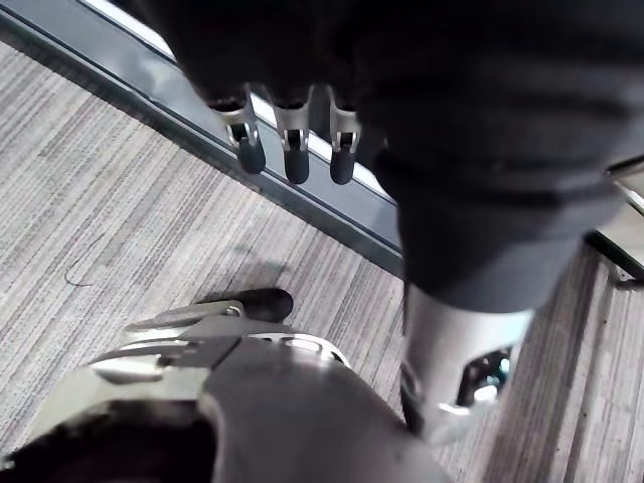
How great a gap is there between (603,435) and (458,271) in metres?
1.00

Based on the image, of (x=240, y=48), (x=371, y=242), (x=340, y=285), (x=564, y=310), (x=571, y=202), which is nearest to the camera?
(x=571, y=202)

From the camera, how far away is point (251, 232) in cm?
58.3

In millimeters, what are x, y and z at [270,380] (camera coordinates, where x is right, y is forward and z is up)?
(-24, 122, -53)

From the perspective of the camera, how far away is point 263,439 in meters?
0.09

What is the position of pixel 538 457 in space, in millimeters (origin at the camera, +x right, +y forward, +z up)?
(450, 657, -449)

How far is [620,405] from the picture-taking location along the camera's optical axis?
2.450ft

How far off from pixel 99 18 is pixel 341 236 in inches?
19.69

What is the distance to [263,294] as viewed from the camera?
0.56 m

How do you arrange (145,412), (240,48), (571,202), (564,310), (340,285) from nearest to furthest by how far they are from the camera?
(571,202) < (240,48) < (145,412) < (340,285) < (564,310)

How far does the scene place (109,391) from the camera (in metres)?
0.13

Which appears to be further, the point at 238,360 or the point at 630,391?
the point at 630,391

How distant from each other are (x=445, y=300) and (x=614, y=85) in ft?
0.15

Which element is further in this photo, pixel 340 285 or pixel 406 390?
pixel 340 285

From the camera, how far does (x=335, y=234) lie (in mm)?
598

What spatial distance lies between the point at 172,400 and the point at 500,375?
113 millimetres

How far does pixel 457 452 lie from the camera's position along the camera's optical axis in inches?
23.87

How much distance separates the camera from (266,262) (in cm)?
58.1

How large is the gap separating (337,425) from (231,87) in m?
0.12

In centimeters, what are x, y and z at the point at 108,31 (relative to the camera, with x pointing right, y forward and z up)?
(-32.8, 44.5, 32.1)

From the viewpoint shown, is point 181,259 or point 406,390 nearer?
point 406,390

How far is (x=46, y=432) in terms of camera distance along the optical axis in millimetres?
111

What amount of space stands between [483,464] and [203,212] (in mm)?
745
